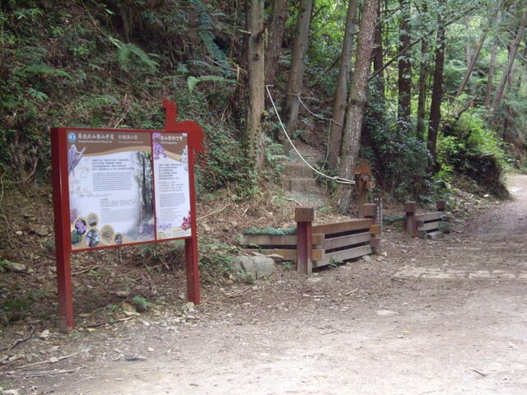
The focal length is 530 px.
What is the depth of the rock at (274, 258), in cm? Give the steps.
Opposite edges: (266, 255), (284, 259)
Actual span ≈ 28.3 cm
Span in the image = √((284 − 266)² + (259 − 255)²) = 18 px
Distance from the camera = focal length × actual span ÷ span in the image = 530 × 28.3 ÷ 18 = 833.3 cm
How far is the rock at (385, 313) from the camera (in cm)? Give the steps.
Opposite edges: (375, 312), (398, 313)
Actual span ≈ 26.2 cm
Span in the image = √((398 − 375)² + (313 − 312)²) = 23 px
Distance from the camera = focal length × actual span ÷ span in the image = 530 × 26.2 ÷ 23 = 603.7 cm
